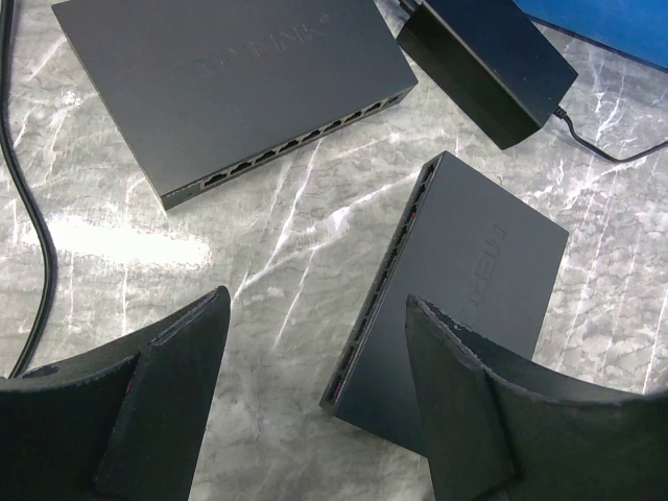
Can you tell how far the spot at [366, 474] is from the camera, in inches? Tell me briefly.
=> The range from the camera to the spot at [366, 474] is 8.7 inches.
Work out how far the spot at [505, 472] is from the camera's viewpoint. In inches, please. Tell me briefly.
=> From where the picture was taken, the spot at [505, 472] is about 2.6 inches away.
4 inches — is the spot at [118, 22] closer than that to the camera? Answer yes or no.
=> No.
